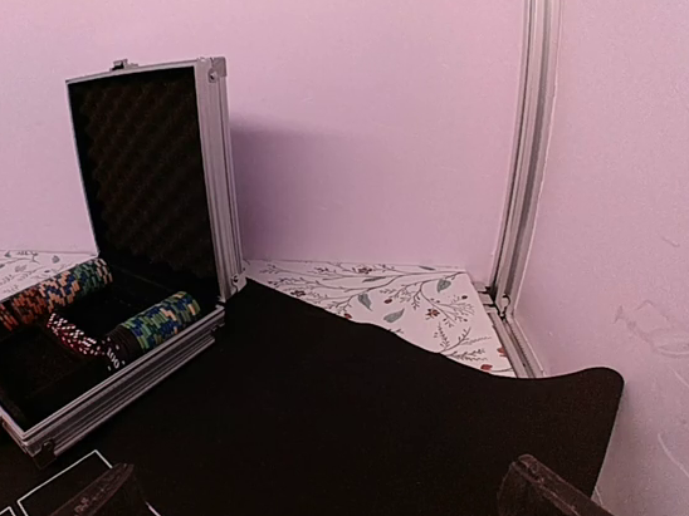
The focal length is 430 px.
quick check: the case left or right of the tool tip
Left, that's it.
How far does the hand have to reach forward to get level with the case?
Approximately 11.3 in.
